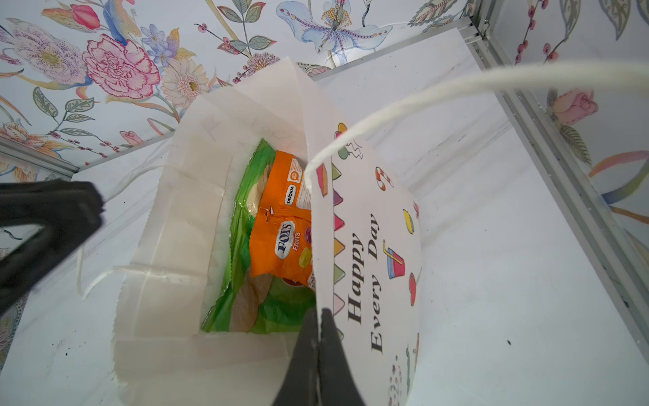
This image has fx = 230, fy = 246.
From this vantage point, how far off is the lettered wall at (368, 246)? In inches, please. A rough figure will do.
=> Roughly 6 in from the viewpoint.
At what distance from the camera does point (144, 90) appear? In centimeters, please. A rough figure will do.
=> Somewhere near 54 cm.
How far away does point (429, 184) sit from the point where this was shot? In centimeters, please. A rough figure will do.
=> About 36 cm.
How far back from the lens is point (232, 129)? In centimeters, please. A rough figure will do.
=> 22 cm or so.
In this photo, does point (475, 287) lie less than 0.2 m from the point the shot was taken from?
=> No.
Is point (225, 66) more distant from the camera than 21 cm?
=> Yes.
